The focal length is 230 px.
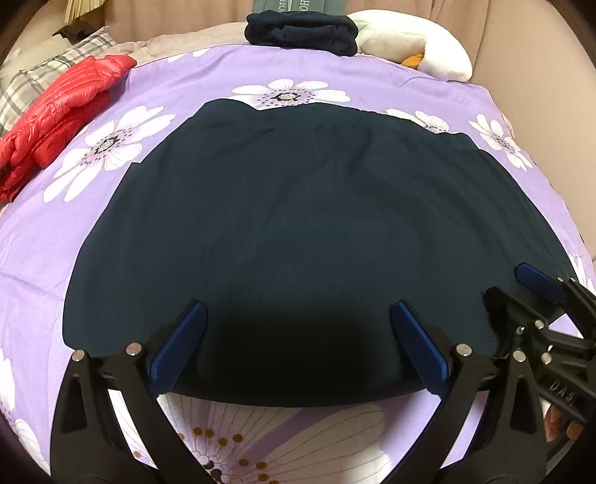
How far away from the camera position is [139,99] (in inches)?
14.33

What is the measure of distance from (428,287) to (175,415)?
17.5 cm

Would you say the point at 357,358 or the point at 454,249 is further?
the point at 454,249

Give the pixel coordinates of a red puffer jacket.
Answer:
(56, 123)

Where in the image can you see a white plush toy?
(421, 48)

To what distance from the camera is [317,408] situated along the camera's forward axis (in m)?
0.105

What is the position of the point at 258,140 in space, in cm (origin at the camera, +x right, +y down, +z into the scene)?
(-4.0, -9.7, 21.4)

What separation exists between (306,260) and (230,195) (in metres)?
0.074

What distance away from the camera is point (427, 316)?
0.362ft

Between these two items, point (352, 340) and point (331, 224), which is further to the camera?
point (331, 224)

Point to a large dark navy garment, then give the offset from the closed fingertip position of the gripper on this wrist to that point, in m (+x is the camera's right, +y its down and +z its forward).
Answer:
(298,223), offset (0.000, -0.044, 0.015)

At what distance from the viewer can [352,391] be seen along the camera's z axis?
9.4 cm

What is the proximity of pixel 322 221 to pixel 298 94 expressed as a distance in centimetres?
34.3

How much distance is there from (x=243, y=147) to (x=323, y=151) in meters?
0.076

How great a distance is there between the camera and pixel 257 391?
9.3 cm

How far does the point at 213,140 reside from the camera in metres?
0.207

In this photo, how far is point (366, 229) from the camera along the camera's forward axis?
0.478 ft

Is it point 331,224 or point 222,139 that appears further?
point 222,139

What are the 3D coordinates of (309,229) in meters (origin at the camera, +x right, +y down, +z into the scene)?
(0.007, -0.005, 0.143)

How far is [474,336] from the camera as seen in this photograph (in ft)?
0.330

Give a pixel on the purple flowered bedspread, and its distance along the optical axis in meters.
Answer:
[156, 86], 0.395 meters
